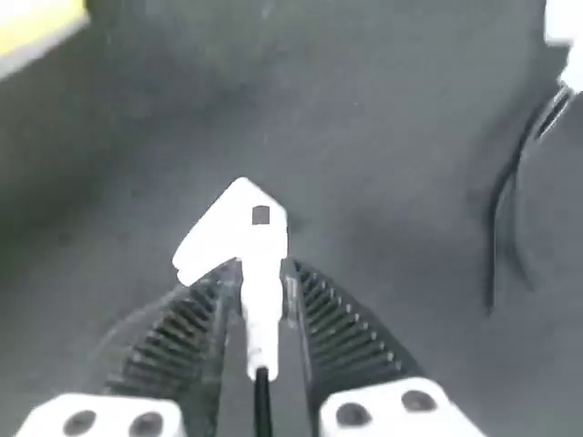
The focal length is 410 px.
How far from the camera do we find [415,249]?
212mm

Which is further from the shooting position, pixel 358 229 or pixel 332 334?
pixel 358 229

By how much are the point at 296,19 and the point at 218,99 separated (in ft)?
0.153

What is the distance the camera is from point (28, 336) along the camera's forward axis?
218 millimetres

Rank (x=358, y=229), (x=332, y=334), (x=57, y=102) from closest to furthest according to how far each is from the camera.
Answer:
1. (x=332, y=334)
2. (x=57, y=102)
3. (x=358, y=229)

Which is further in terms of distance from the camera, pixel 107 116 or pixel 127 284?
pixel 127 284

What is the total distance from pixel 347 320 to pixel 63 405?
0.062 meters

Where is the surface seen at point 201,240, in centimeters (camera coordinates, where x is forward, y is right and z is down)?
(19.1, -3.9, 1.2)

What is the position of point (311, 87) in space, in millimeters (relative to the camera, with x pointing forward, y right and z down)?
(181, 11, -56)

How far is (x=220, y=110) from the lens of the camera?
183 mm

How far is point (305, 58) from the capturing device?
6.97 inches

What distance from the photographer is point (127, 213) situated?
19.7cm

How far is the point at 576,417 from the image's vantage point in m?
0.262

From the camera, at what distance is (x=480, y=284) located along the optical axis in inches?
8.73

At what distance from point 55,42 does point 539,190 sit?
0.230 metres

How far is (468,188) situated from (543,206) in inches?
1.60

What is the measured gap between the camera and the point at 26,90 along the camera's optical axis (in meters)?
0.176
